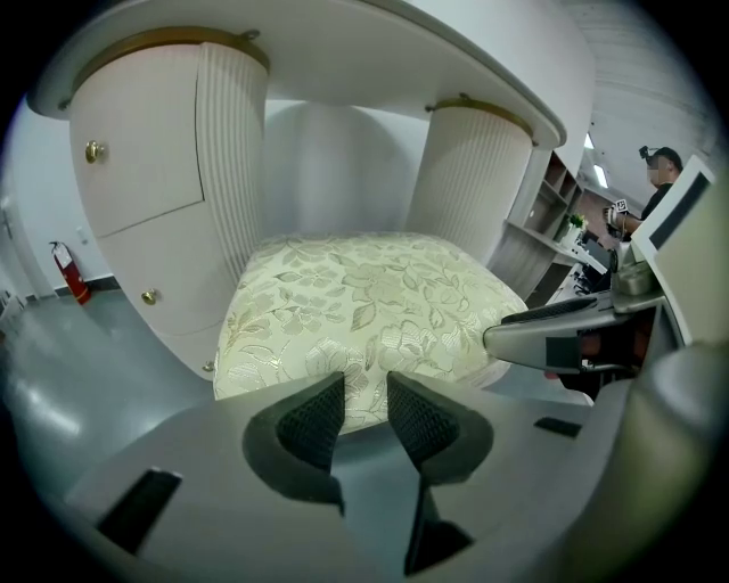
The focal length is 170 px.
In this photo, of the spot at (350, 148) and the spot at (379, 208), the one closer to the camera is the spot at (350, 148).
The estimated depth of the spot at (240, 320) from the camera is 11.9 cm.
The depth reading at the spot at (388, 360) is 11.9 cm.
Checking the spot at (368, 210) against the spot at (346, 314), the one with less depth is the spot at (346, 314).
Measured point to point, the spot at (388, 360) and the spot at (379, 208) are 78.2 cm apart.
